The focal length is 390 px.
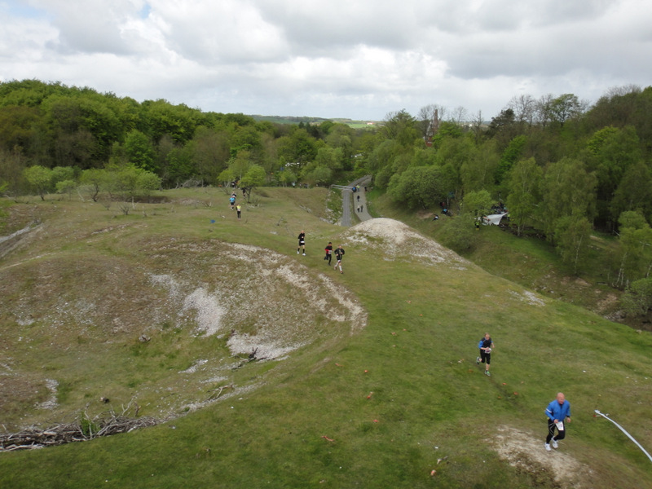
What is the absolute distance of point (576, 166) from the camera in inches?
2687

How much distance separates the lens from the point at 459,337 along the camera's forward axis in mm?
28234

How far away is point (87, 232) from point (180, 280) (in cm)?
2038

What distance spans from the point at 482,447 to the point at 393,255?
32826mm

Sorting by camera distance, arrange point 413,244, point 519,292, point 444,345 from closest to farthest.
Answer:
point 444,345
point 519,292
point 413,244

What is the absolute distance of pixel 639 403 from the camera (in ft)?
68.1

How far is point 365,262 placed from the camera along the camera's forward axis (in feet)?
146

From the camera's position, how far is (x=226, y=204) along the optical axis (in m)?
73.3

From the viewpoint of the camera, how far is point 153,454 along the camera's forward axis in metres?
16.3

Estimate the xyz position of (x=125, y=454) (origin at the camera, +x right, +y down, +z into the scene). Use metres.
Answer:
(-8.36, 8.73, 16.27)

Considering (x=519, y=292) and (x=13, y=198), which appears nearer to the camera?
(x=519, y=292)

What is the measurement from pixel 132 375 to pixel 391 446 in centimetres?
2081

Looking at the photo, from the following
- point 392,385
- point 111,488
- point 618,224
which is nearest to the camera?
point 111,488

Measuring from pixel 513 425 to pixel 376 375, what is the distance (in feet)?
23.7

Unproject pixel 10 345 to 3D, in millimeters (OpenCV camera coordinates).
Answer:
(-24805, 7906, 30703)

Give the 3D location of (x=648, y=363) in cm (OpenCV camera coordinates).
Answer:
(2148, 790, 2605)

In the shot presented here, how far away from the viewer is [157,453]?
16.3 metres

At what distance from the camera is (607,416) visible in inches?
776

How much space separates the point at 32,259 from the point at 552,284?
242 feet

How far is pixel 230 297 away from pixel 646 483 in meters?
32.1

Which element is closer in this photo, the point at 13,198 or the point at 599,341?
the point at 599,341

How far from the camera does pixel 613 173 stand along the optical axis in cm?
7669

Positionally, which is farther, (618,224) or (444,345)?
(618,224)
